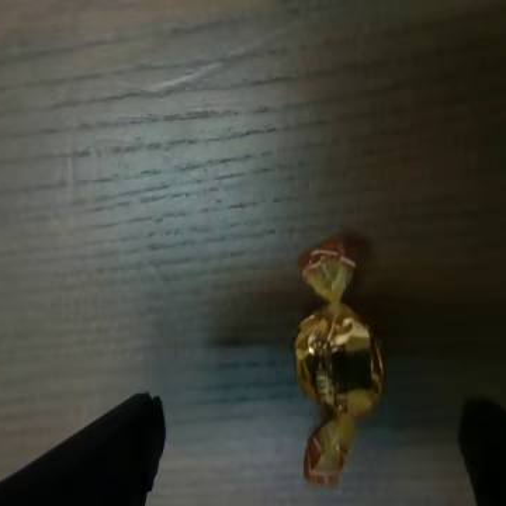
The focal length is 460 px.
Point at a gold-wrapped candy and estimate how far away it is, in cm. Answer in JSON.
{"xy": [338, 346], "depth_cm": 10.2}
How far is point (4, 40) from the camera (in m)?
0.102
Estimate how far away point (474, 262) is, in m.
0.109
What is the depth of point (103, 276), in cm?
11.4
